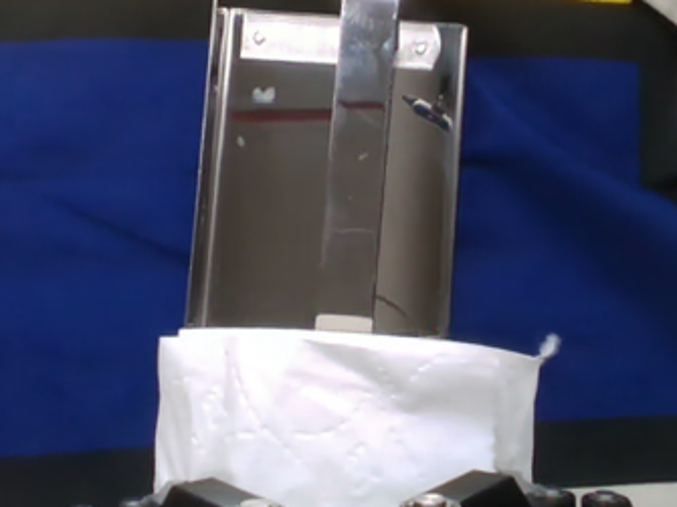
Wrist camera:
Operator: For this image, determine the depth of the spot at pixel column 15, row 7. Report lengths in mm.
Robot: 361 mm, roughly.
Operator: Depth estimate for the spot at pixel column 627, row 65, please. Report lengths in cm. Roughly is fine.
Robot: Somewhere near 37 cm.
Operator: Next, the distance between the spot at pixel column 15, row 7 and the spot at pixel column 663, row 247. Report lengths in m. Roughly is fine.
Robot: About 0.27 m.
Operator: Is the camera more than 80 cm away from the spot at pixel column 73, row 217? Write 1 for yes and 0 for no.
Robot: 0
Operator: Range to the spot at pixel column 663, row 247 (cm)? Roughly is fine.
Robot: Somewhere near 36 cm.
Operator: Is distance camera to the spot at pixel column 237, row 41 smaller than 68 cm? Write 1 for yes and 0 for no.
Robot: 1
